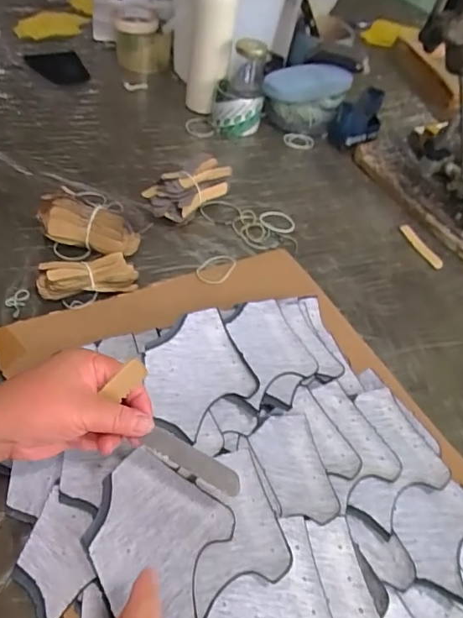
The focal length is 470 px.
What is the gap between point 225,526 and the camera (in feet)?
1.085

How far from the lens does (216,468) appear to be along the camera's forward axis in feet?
1.059

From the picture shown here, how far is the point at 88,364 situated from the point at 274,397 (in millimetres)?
175

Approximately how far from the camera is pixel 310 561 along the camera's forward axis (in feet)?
1.080

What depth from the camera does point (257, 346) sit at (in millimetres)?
477

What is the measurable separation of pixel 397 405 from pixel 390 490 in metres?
0.095

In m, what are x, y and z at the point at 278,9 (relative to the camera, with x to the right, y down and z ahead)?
(0.068, -0.497, 0.893)

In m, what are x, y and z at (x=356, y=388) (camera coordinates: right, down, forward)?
(0.116, 0.083, 0.470)

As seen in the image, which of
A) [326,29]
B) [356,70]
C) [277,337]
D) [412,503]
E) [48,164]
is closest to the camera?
[412,503]

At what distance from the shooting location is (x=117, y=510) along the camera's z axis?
13.35 inches

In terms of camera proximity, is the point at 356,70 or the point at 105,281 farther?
the point at 356,70

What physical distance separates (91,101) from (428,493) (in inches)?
30.75

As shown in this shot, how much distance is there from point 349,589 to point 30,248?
48.8cm

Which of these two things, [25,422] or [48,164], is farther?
[48,164]

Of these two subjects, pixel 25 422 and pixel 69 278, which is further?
pixel 69 278

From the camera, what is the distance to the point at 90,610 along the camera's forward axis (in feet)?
0.989

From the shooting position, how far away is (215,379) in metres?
0.434

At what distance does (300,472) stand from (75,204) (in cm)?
38.8

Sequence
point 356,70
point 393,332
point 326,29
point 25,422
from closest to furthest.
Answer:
1. point 25,422
2. point 393,332
3. point 356,70
4. point 326,29

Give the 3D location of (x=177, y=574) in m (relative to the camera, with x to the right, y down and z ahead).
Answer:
(-0.039, 0.188, 0.309)

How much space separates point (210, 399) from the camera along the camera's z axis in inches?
16.53

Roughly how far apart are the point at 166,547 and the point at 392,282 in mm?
438

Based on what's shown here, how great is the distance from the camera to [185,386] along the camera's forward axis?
42.6cm
